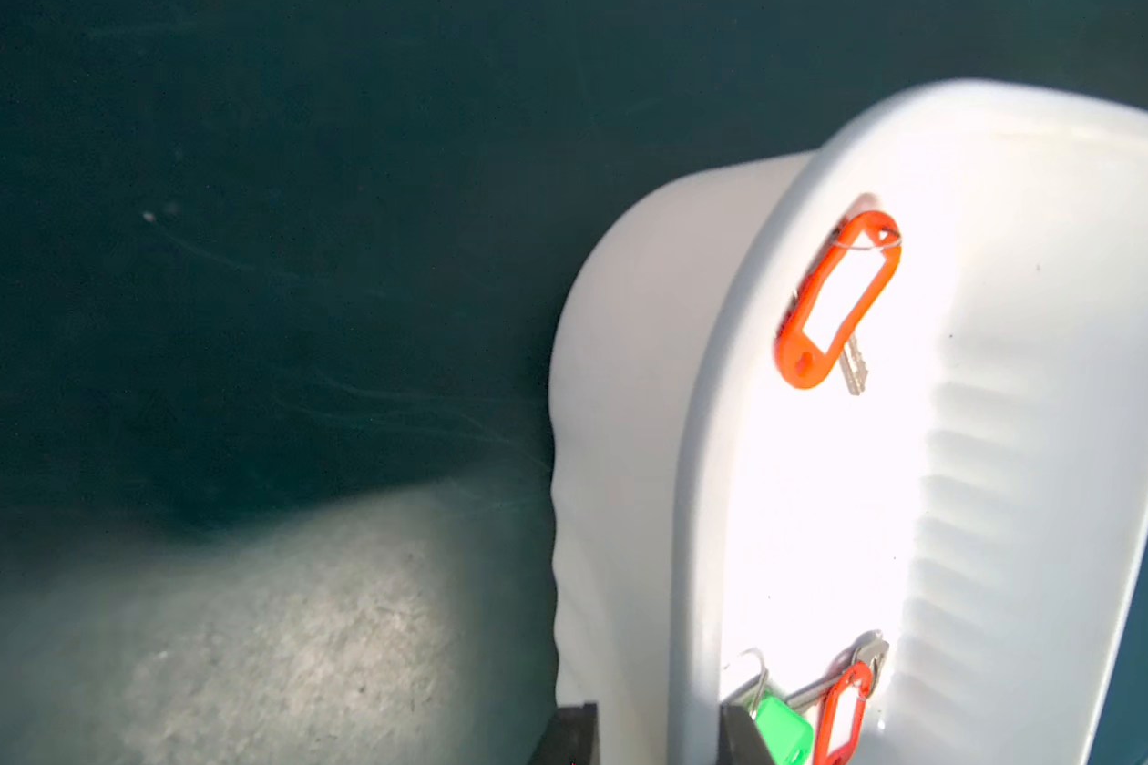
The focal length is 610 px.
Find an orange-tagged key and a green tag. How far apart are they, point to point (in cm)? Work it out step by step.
Orange-tagged key: at (860, 260), depth ≈ 16.1 cm
Green tag: at (787, 730), depth ≈ 20.1 cm
Gap across the image ≈ 13.9 cm
Depth gap = 20.1 − 16.1 = 4.0 cm
Total distance = √(gap across the image² + depth gap²) = √(13.9² + 4.0²) = 14.5 cm
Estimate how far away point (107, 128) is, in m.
0.08
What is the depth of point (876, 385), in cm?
18.9
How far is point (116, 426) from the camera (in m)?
0.09
